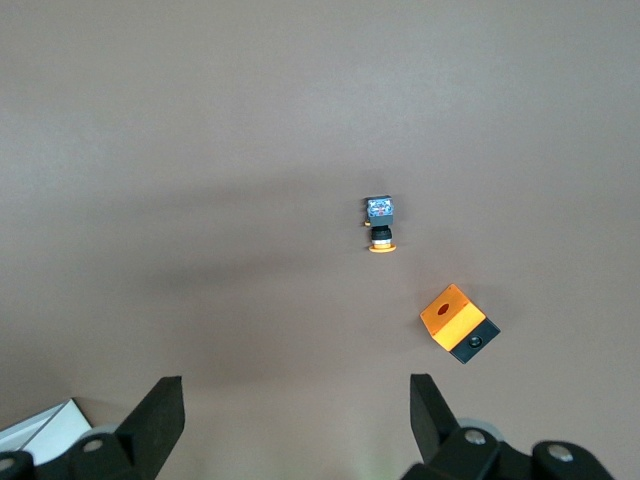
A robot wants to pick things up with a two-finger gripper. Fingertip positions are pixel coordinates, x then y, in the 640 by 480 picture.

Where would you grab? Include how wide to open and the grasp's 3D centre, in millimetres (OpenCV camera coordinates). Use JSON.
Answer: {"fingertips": [[358, 224], [398, 220]], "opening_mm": 57, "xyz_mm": [80, -27, 559]}

